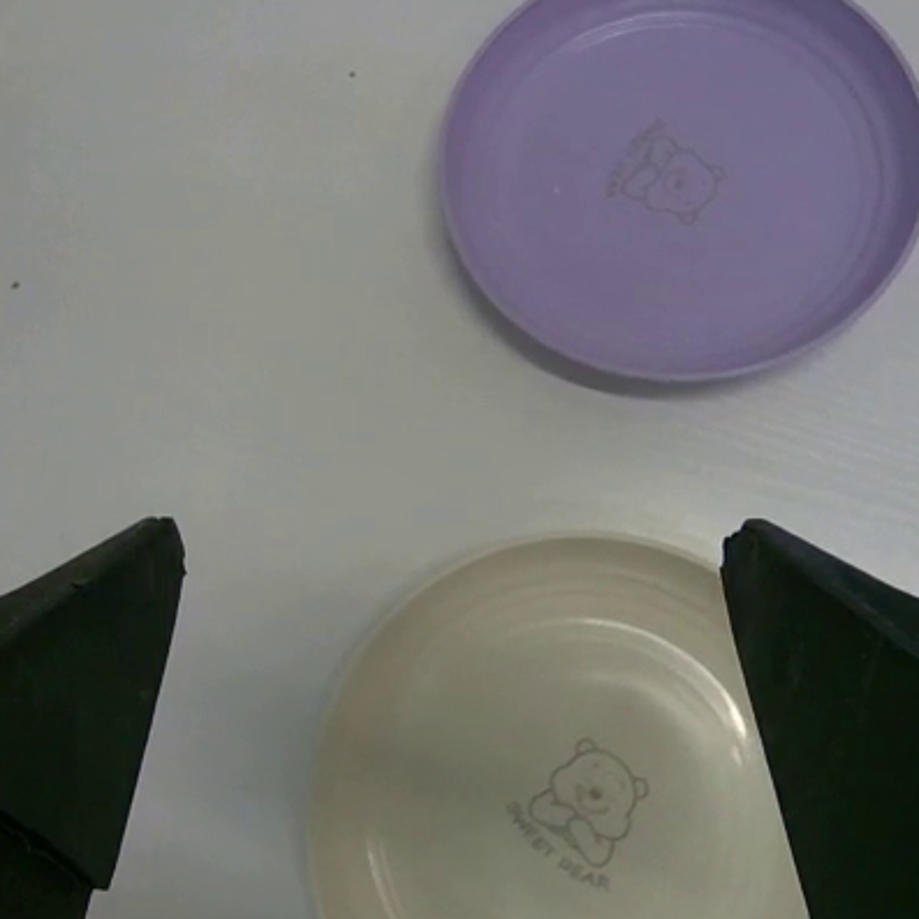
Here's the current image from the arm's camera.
Moving the lilac plate seen at (688, 142) toward the cream plate seen at (545, 776): is that a move to the left or to the right in this view?
Left.

Image-space vertical direction of the cream plate seen at (545, 776) relative to the lilac plate seen at (688, 142): up or down?
Down.

fingertips past the lilac plate seen at (688, 142) after moving the gripper 5.7 inches forward?
No.

